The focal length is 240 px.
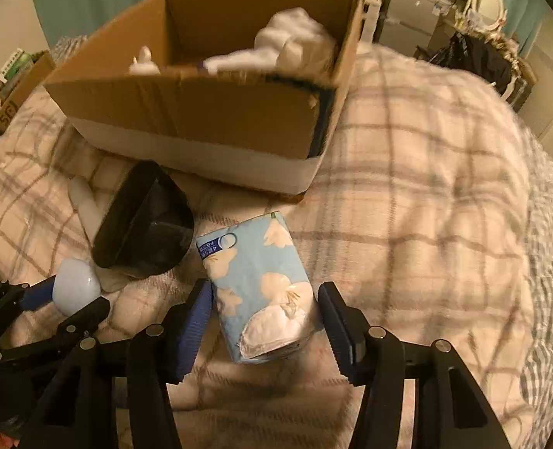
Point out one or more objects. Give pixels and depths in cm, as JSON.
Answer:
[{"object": "plaid blanket", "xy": [421, 180], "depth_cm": 16.5}, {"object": "cardboard box", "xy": [197, 118], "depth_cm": 10.2}, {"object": "blue tissue pack", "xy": [261, 284], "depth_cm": 11.5}]

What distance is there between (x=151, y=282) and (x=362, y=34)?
6.073ft

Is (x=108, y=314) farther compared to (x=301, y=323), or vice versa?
(x=108, y=314)

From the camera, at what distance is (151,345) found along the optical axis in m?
0.064

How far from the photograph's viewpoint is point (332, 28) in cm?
17.2

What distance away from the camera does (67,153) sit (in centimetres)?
17.3

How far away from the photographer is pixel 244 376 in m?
0.113

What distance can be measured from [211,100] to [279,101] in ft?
0.097

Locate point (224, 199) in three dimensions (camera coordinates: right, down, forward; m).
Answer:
(-0.037, -0.018, 0.169)

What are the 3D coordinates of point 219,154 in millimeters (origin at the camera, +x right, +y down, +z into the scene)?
(-32, -39, 128)

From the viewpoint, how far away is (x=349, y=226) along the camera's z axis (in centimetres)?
15.3

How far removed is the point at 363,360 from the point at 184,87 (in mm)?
126

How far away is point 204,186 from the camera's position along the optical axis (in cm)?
17.2

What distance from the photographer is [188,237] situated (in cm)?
15.6

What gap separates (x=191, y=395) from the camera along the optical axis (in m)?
0.110

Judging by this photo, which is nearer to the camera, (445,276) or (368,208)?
(445,276)

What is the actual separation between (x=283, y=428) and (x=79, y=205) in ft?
0.748

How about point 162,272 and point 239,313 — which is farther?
point 162,272
